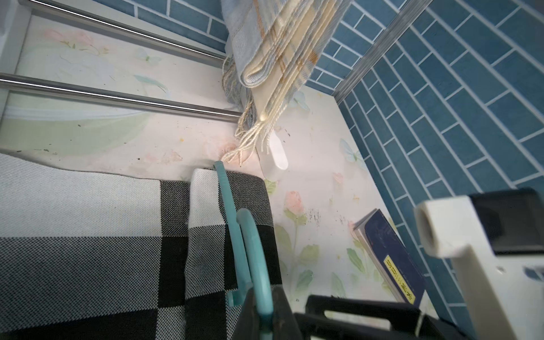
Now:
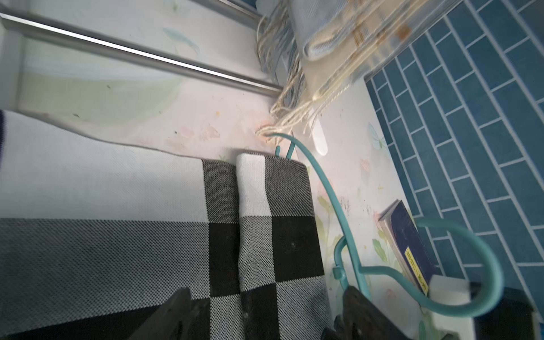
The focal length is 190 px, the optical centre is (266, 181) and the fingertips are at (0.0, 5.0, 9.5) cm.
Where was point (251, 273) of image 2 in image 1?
[197, 281]
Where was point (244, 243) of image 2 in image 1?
[190, 253]
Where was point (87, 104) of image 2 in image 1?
[57, 140]
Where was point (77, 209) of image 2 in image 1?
[33, 228]
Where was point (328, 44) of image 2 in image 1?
[261, 74]
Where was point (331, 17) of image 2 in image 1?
[254, 52]
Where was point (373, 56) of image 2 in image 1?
[299, 79]
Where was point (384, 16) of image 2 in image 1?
[295, 47]
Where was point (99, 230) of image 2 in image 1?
[52, 246]
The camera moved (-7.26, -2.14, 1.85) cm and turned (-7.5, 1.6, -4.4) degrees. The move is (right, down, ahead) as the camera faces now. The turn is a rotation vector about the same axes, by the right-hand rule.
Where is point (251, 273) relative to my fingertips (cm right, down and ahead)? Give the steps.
In image 1: (197, 281)
Lens distortion: small
With the camera's turn undone = (197, 281) rotated by (7.5, -1.6, 4.4) degrees = (189, 247)
Disparity in x = 189 - 251 = -62 px
Pixels from centre = 189 - 266 = -77 px
Depth = (focal length * move right - pixels from centre * move ahead) / disparity = (190 * (-7.26) - (-77) * 1.85) / (-62) = (-1379.4 - (-142.45)) / (-62) = -1236.95 / (-62) = 20.0 cm
Right of the camera: about -1.5 cm
Down from the camera: about 8.9 cm
Offset = (right, down, depth) - fingertips = (-1.5, 8.9, 20.0) - (0.0, 5.0, 9.5) = (-1.5, 3.9, 10.5) cm
Is that point where the fingertips would close? no
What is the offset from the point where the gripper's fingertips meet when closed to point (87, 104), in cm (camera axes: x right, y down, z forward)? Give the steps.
In image 1: (57, 140)
Lens distortion: small
With the camera's turn undone = (57, 140) rotated by (7.5, -1.6, 4.4) degrees = (40, 94)
Disparity in x = 40 - 87 = -47 px
Pixels from centre = 40 - 266 = -226 px
Depth = (focal length * move right - pixels from centre * move ahead) / disparity = (190 * (-7.26) - (-226) * 1.85) / (-47) = (-1379.4 - (-418.1)) / (-47) = -961.3 / (-47) = 20.5 cm
Right of the camera: about -19.2 cm
Down from the camera: about -7.9 cm
Offset = (right, down, depth) - fingertips = (-19.2, -7.9, 20.5) - (0.0, 5.0, 9.5) = (-19.2, -12.9, 11.0) cm
Is that point where the fingertips would close? no
